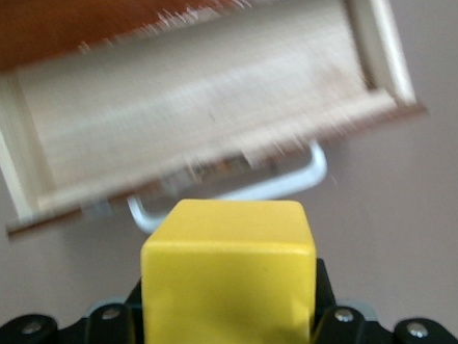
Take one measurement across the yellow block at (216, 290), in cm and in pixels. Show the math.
Actual span ≈ 5.0 cm
Endpoints: (142, 290), (314, 290)
Span in pixels = 314 - 142 = 172 px
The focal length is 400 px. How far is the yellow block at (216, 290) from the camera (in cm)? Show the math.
Depth = focal length × actual span / span in pixels = 400 × 5.0 / 172 = 11.6 cm
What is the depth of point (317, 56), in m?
0.364
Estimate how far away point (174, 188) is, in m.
0.297
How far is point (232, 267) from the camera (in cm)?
11.4
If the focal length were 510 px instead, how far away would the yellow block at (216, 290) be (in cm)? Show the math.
Depth = focal length × actual span / span in pixels = 510 × 5.0 / 172 = 14.8 cm
